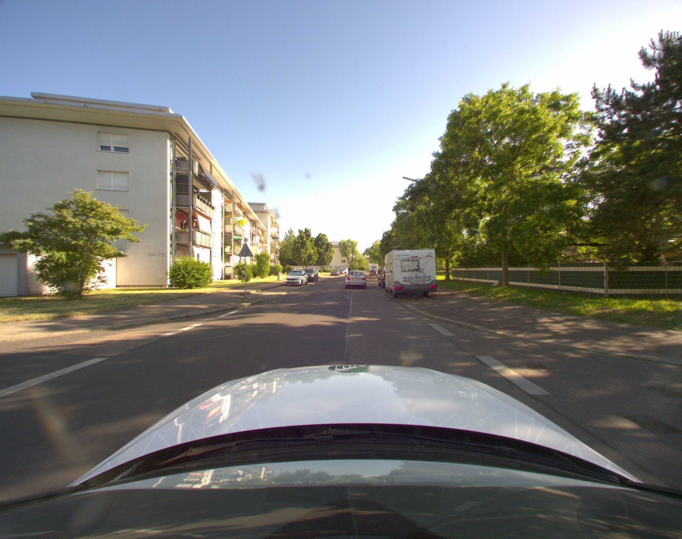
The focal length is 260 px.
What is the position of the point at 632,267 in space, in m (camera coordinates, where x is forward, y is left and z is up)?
(11.41, -12.82, 0.03)

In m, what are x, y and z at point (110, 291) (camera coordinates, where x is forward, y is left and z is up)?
(15.11, 13.93, -1.37)

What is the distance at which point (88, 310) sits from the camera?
8.60 meters

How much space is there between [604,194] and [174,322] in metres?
14.0

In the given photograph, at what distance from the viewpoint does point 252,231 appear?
54.0 m

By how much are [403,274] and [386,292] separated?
159 inches

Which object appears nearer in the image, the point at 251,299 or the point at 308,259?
the point at 251,299

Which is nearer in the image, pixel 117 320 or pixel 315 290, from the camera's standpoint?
pixel 117 320

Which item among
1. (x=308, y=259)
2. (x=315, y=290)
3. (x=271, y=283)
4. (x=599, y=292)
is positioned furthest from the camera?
(x=308, y=259)

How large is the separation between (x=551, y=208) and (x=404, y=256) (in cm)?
640

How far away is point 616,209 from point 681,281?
6.90 meters

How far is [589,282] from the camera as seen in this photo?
40.4 feet

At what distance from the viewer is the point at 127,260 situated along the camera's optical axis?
18660mm

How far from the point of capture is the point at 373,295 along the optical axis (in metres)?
15.6

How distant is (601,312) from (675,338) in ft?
7.54

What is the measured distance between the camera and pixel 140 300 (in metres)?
10.8

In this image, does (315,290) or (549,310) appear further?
(315,290)

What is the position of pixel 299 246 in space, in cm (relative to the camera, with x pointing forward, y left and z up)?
(5143, 932, 434)

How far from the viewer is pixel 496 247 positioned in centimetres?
1291

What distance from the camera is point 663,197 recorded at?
6764mm

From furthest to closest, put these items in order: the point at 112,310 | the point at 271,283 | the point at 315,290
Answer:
the point at 271,283, the point at 315,290, the point at 112,310

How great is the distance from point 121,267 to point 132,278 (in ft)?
3.53

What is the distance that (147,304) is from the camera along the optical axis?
10.4m
